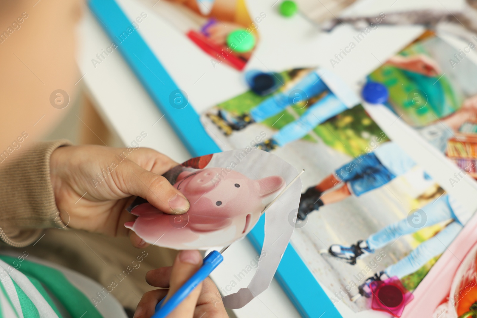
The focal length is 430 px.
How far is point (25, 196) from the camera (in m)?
0.26
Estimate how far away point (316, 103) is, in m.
0.31
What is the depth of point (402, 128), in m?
0.30
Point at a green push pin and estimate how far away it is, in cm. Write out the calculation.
Location: (241, 40)
Opposite edges: (227, 38), (255, 42)
Size in the image = sqrt((255 - 227)**2 + (42 - 38)**2) = 28 px
True size ~ 2.2 cm
Distance from the camera = focal length * true size / size in the image = 430 * 2.2 / 28 = 33.8 cm
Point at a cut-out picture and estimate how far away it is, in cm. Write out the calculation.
Location: (213, 200)
Opposite edges: (139, 235), (288, 164)
Size in the image = sqrt((288 - 139)**2 + (235 - 164)**2) = 165 px
True size ~ 8.7 cm
Distance from the camera = focal length * true size / size in the image = 430 * 8.7 / 165 = 22.7 cm
